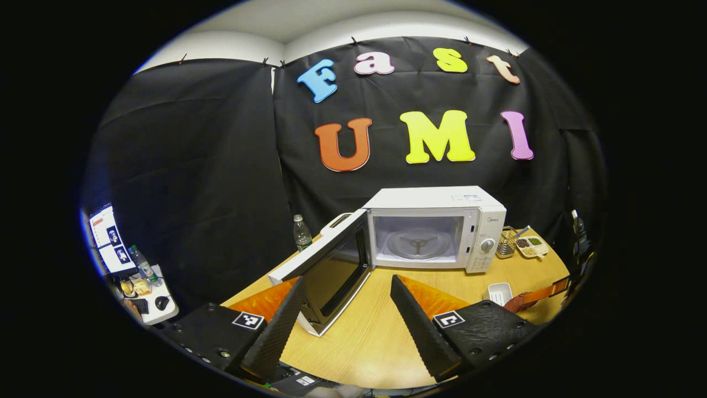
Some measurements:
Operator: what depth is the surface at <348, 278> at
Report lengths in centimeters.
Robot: around 43.7 centimeters
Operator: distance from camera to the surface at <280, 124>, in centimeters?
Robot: around 84.9 centimeters
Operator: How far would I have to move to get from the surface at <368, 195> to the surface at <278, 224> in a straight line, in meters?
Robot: around 0.528 meters
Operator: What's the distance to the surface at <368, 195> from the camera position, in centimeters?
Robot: around 86.5 centimeters
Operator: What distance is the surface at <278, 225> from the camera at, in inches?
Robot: around 36.2 inches
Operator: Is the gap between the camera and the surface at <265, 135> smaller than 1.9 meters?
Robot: yes
